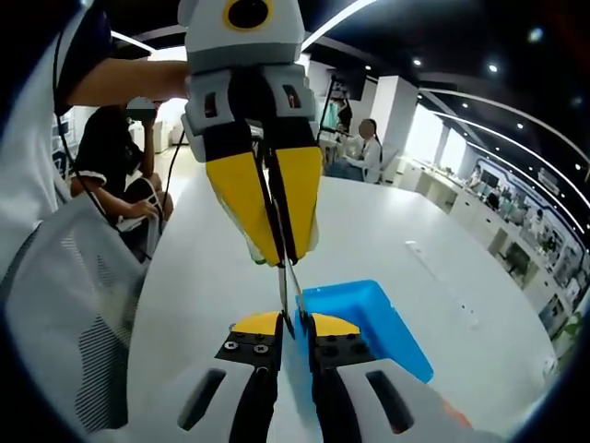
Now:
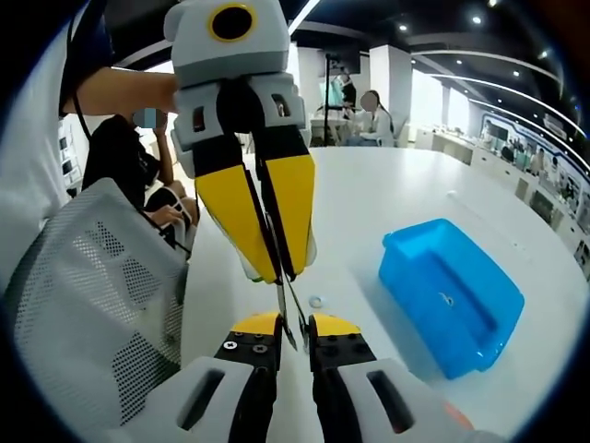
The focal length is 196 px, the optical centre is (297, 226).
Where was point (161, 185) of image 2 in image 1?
[140, 175]
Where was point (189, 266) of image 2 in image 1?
[145, 273]
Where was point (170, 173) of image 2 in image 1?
[150, 165]
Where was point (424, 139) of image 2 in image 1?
[411, 174]
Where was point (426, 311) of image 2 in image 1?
hidden
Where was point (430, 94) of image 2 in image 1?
[429, 131]
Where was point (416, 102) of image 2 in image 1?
[412, 137]
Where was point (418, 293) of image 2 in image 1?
hidden
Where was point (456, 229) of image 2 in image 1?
[381, 291]
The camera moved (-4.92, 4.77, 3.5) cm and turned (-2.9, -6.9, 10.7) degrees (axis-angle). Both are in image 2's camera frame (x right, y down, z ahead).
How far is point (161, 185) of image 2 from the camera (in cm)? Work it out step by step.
In image 1: (140, 175)
Lens distortion: too large to triangulate
Depth by eye ≈ 76.3 cm
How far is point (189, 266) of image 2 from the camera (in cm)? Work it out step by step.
In image 1: (145, 273)
Lens distortion: too large to triangulate
Depth by eye ≈ 22.2 cm
